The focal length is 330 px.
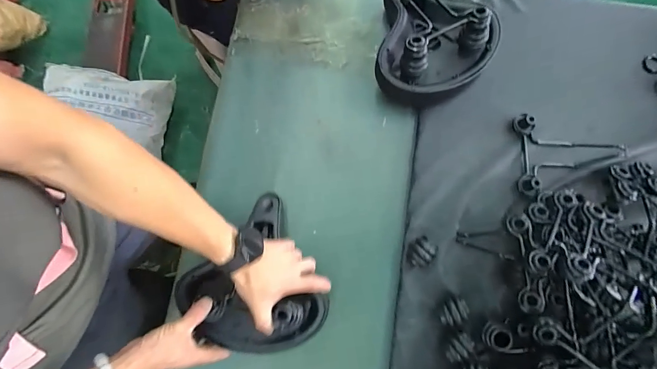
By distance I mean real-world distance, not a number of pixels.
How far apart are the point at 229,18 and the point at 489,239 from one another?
0.77 metres

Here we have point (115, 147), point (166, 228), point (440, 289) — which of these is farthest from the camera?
point (440, 289)

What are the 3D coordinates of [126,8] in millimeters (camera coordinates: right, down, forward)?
(-895, -779, 1473)

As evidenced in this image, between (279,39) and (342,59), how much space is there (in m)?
0.14

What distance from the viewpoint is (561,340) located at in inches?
19.31

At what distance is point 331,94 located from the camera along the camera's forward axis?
2.255 feet

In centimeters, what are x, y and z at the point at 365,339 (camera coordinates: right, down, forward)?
(7.9, 33.5, 71.7)

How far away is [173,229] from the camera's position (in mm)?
385

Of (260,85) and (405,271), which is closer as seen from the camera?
(405,271)

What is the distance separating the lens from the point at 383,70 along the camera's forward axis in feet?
1.97

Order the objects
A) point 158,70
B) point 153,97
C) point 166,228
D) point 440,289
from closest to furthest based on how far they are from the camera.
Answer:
point 166,228 → point 440,289 → point 153,97 → point 158,70

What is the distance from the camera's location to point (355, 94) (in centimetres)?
68.4

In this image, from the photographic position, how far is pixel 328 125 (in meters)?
0.67

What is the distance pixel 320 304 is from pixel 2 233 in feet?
1.28

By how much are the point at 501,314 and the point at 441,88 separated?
42.8 cm

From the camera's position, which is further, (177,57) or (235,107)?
(177,57)

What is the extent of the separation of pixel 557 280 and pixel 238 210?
1.817ft

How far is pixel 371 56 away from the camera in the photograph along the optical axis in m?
0.70

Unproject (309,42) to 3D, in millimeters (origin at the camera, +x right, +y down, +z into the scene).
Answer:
(-40, -305, 711)

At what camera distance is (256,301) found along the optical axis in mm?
458

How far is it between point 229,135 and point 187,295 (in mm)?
303

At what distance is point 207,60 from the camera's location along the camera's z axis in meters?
1.32

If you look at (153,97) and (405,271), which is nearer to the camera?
(405,271)
